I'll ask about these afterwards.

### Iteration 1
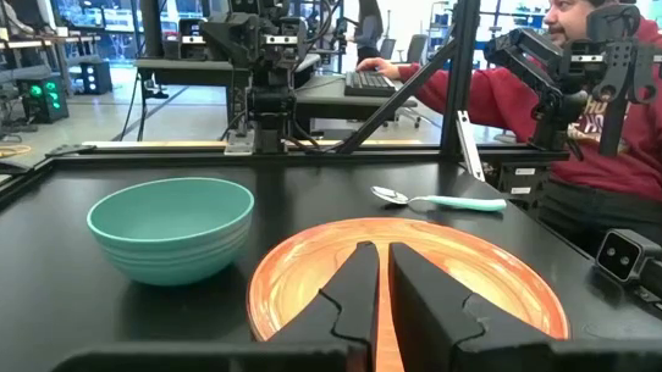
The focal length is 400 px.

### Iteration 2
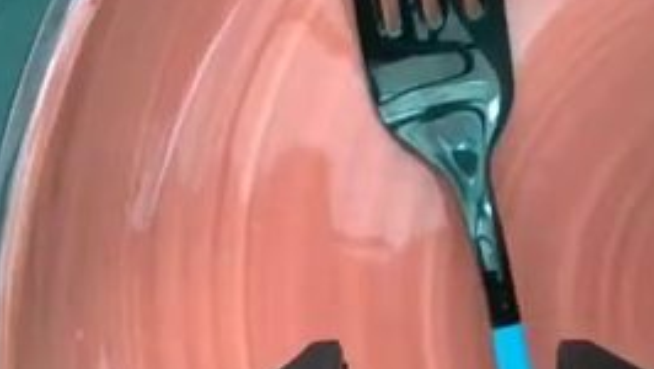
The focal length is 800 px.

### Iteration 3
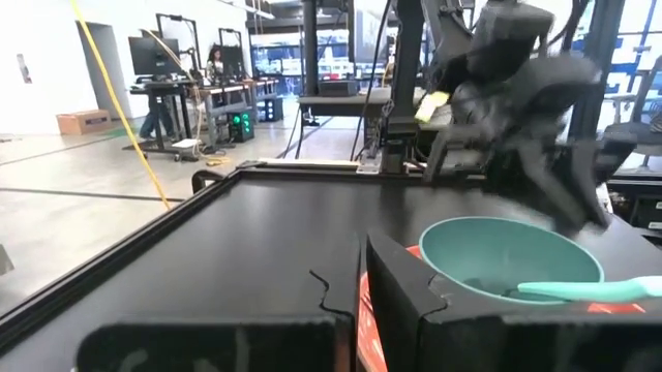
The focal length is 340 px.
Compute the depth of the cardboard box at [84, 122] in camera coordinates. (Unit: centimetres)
562.3cm
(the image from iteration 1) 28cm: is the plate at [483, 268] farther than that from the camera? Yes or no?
yes
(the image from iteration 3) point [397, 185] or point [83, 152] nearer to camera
point [397, 185]
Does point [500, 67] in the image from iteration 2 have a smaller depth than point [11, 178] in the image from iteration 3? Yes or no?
yes
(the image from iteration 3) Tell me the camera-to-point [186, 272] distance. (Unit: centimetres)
44.3cm
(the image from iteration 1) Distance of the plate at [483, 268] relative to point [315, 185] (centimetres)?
34.0cm
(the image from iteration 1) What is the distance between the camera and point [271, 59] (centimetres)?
54.9cm
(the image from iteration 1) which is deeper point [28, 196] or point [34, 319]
point [28, 196]
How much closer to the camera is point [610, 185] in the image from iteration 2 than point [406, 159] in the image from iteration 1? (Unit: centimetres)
67.5cm
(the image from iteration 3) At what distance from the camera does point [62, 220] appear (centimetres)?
281.2cm
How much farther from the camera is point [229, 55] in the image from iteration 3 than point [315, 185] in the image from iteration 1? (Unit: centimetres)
441.2cm
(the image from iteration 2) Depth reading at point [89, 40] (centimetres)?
12.3cm
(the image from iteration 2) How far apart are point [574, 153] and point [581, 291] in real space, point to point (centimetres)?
2.5cm
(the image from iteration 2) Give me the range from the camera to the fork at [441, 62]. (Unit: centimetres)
13.7cm
